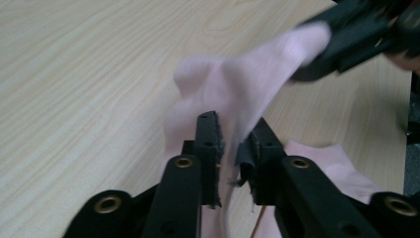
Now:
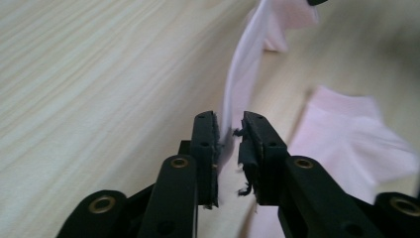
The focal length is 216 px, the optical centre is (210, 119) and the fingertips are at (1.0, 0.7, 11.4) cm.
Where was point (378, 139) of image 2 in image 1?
[353, 186]
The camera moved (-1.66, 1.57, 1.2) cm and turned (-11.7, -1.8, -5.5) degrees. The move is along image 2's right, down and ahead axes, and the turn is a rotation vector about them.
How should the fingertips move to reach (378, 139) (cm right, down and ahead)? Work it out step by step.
Match in image 1: (353, 186)
Lens distortion: small
Corrected for the turn = (353, 186) rotated by (11.7, 1.8, 5.5) degrees = (351, 154)
Shift in x = 351 - 378 = -27 px
Pixels from centre = 351 - 210 = 141 px
Depth = (focal length × move right - pixels from centre × move ahead) / shift = (216 × (-1.66) - 141 × 1.2) / (-27) = (-358.56 - 169.2) / (-27) = -527.76 / (-27) = 19.5 cm
Right of the camera ≈ 15.4 cm
Down from the camera ≈ 1.8 cm
Offset = (right, down, depth) - fingertips = (15.4, 1.8, 19.5) - (1.0, 0.7, 11.4) = (14.4, 1.1, 8.1) cm
Between the fingers? no
